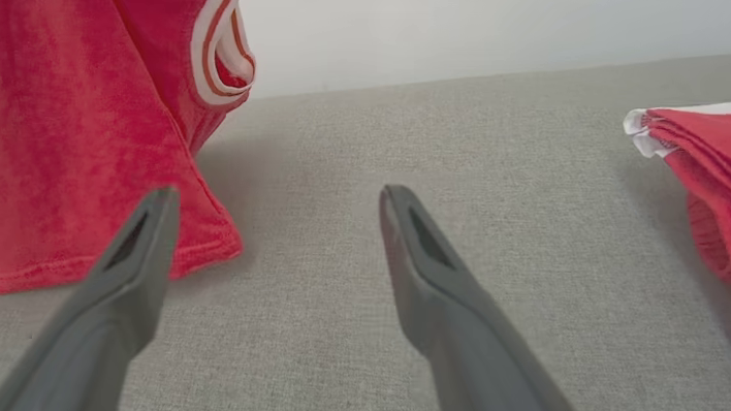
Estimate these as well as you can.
Query: Depth estimate for the spot at pixel 512,274, please.
Result: Roughly 10.8 inches.
Query: I need to know if the spot at pixel 614,124 is closer than 7 inches to the camera. (yes/no)
Result: No.
Query: The spot at pixel 487,22 — depth?
Result: Roughly 22.6 inches.
Query: What's the camera depth reading for the spot at pixel 530,233?
Result: Roughly 11.6 inches.
Query: The spot at pixel 507,185 is how far from the camera?
Result: Roughly 12.8 inches.
